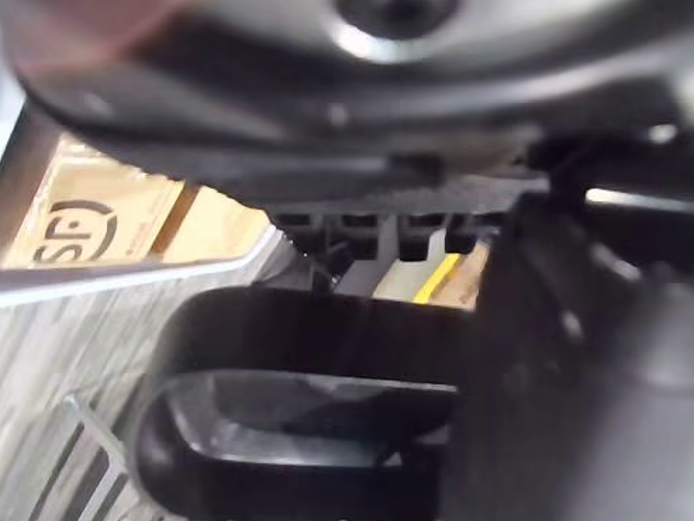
Measured from the camera, the surface at (672, 27) is 4 centimeters away.
The estimated depth of the surface at (500, 196) from the camera is 7 centimeters.
The depth of the surface at (434, 342) is 11 centimeters.
